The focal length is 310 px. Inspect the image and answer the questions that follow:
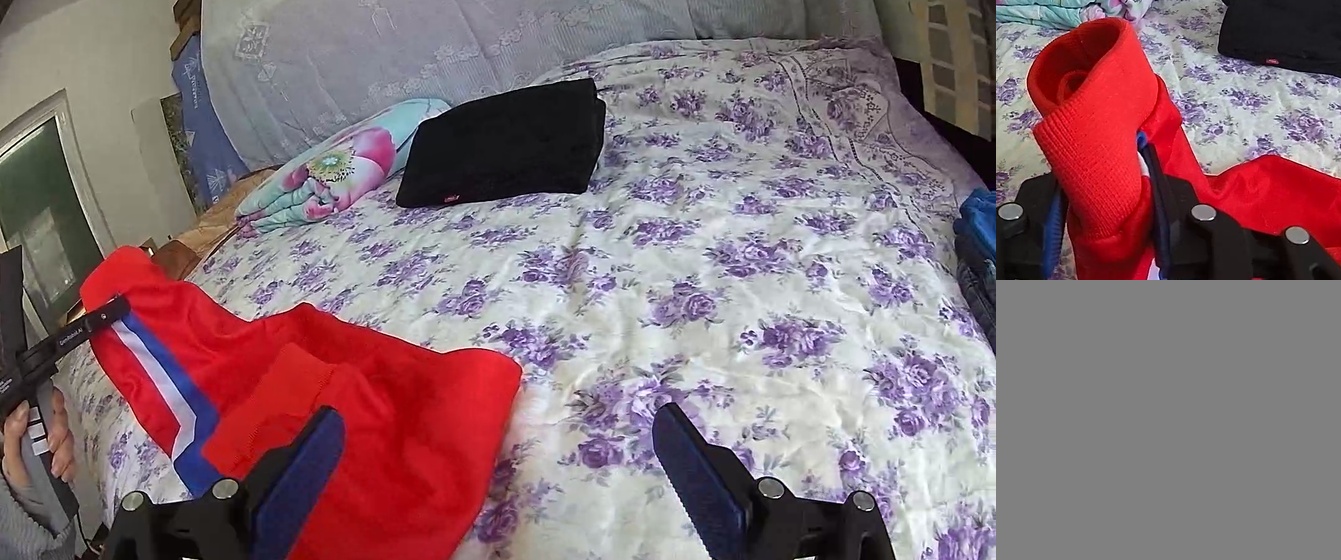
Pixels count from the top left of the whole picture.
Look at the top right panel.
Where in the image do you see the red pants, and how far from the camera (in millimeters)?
(1286, 200), 260 millimeters

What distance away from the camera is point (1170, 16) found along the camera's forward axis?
612 millimetres

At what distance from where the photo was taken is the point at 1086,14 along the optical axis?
470 millimetres

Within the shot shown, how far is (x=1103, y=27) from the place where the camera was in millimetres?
116

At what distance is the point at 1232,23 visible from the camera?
0.47 metres

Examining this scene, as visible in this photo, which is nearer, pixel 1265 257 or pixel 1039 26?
pixel 1265 257

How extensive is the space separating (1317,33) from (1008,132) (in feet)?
1.58

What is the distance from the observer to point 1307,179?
0.882 feet

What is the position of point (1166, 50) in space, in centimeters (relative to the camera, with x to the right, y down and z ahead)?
(-0.1, -14.1, 48.3)

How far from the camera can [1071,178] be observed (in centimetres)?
8.2

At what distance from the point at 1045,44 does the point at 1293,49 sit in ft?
1.30

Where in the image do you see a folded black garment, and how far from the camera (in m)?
(1291, 26), 0.466 m

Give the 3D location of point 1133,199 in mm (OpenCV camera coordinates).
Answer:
(-10, 18, 92)

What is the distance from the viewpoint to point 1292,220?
0.25m

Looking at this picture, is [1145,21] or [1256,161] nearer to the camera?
[1256,161]

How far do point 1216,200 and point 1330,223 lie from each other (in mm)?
110

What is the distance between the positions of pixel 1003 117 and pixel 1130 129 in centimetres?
26.2

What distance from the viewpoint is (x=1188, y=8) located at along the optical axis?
2.096 ft

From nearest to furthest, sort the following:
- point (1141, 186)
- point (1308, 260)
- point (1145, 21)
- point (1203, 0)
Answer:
point (1308, 260) → point (1141, 186) → point (1145, 21) → point (1203, 0)
